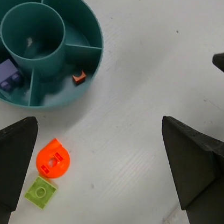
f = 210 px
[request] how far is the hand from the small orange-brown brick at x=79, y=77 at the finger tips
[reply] Approximately 0.144 m.
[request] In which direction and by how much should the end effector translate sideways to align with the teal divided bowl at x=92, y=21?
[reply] Left by 0.011 m.
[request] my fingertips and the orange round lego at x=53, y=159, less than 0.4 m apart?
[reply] Yes.
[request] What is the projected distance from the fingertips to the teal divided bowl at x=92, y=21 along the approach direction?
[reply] Approximately 0.154 m.
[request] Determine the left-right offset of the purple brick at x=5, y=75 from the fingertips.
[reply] Left by 0.115 m.
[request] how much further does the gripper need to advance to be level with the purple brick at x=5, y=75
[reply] Approximately 0.098 m.
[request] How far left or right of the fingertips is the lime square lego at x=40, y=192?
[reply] Left by 0.081 m.
